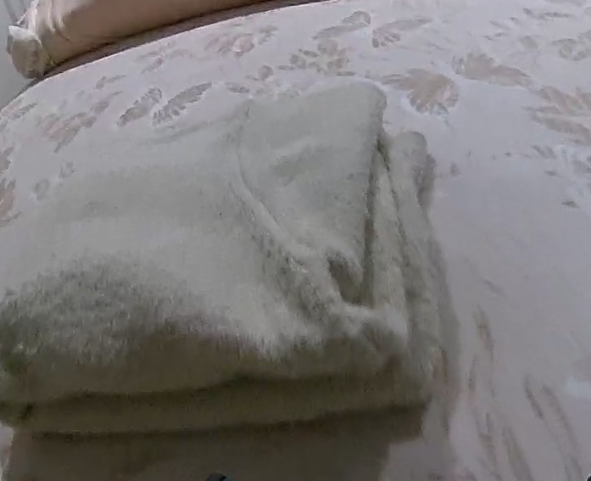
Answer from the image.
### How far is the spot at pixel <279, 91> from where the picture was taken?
About 20.4 in.

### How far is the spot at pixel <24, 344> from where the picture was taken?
About 9.4 in.

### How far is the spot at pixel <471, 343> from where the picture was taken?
About 9.4 in.

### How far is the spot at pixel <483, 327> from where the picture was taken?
About 9.6 in.

